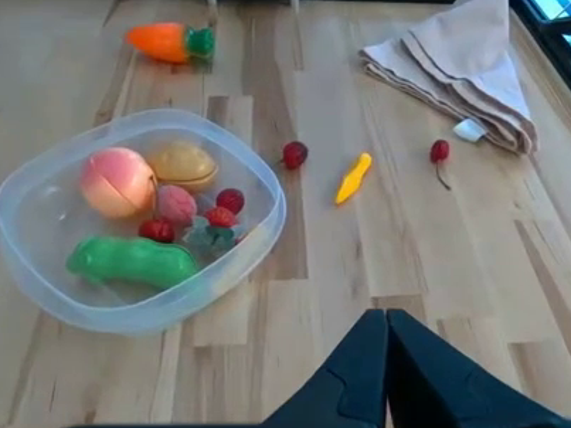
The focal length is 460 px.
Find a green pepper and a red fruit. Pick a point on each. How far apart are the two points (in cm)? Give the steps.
Green pepper: at (140, 261), depth ≈ 29.6 cm
Red fruit: at (231, 200), depth ≈ 34.5 cm
Gap across the image ≈ 6.4 cm
Depth gap = 34.5 - 29.6 = 4.9 cm
Straight-line distance = √(gap across the image² + depth gap²) = √(6.4² + 4.9²) = 8.1 cm
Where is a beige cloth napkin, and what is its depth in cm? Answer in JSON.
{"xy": [445, 63], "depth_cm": 50.9}
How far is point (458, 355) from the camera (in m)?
0.080
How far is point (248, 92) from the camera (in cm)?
47.0
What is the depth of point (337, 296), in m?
0.330
